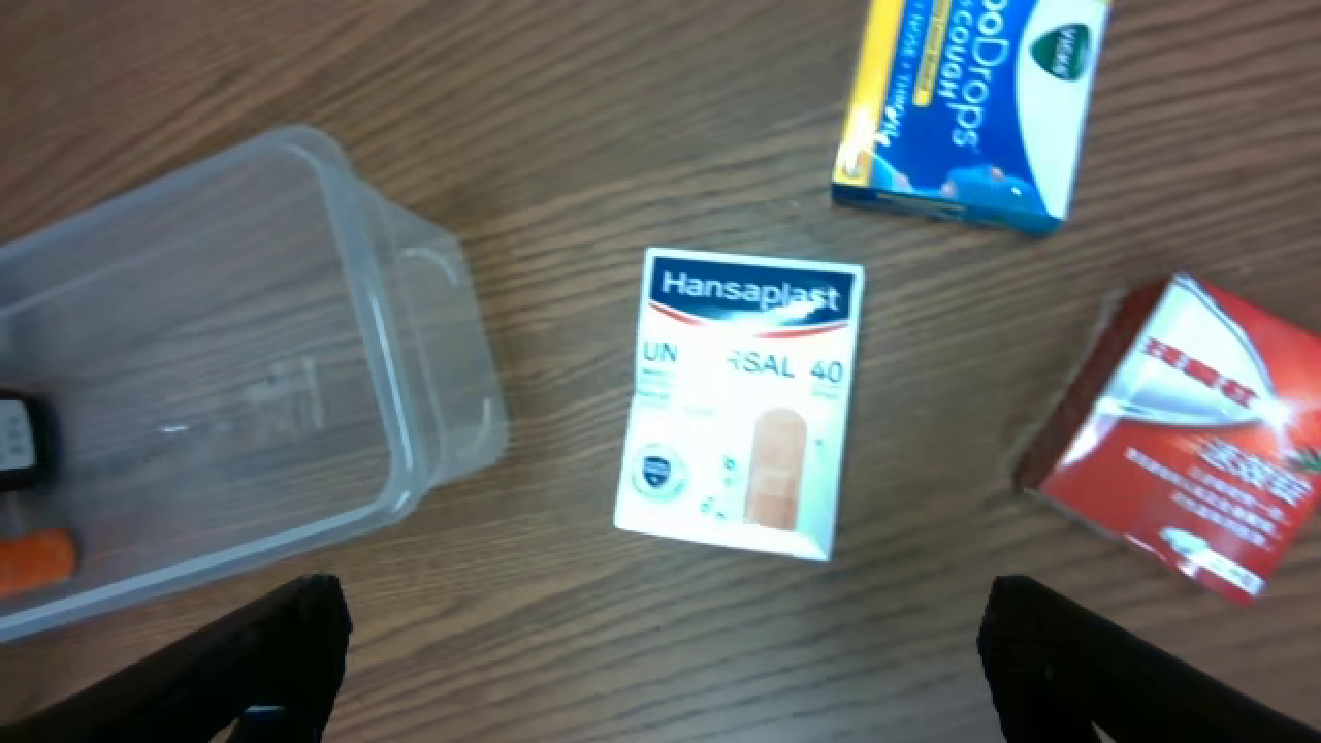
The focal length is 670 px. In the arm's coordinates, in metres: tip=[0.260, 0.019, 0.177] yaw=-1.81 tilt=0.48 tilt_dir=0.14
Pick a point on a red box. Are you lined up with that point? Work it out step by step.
Red box: at (1177, 446)
Going straight down, the gripper lands at: (736, 474)
Error right in the image ≈ 0.143 m
Error up in the image ≈ 0.012 m
Image right, in the arm's axes = (cos(yaw), sin(yaw)) = (cos(-1.81), sin(-1.81)) = (-0.237, -0.972)
Image up, in the arm's axes = (-sin(yaw), cos(yaw)) = (0.972, -0.237)
Move = error right * image right + error up * image up = 0.143 * (-0.237, -0.972) + 0.012 * (0.972, -0.237) = (-0.022, -0.142) m
Target = tip + move = (0.260, 0.019) + (-0.022, -0.142) = (0.238, -0.123) m
Length of the move = sqrt((-0.022)^2 + (-0.142)^2) = 0.144 m
Lined up (within 0.02 m)? 0.144 >= 0.02, so no
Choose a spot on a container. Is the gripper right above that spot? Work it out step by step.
Container: at (244, 339)
Going straight down, the gripper lands at: (736, 474)
Error right in the image ≈ -0.248 m
Error up in the image ≈ 0.053 m
Image right, in the arm's axes = (cos(yaw), sin(yaw)) = (cos(-1.81), sin(-1.81)) = (-0.237, -0.972)
Image up, in the arm's axes = (-sin(yaw), cos(yaw)) = (0.972, -0.237)
Move = error right * image right + error up * image up = -0.248 * (-0.237, -0.972) + 0.053 * (0.972, -0.237) = (0.110, 0.228) m
Target = tip + move = (0.260, 0.019) + (0.110, 0.228) = (0.370, 0.247) m
Length of the move = sqrt(0.110^2 + 0.228^2) = 0.253 m
Lined up (within 0.02 m)? 0.253 >= 0.02, so no
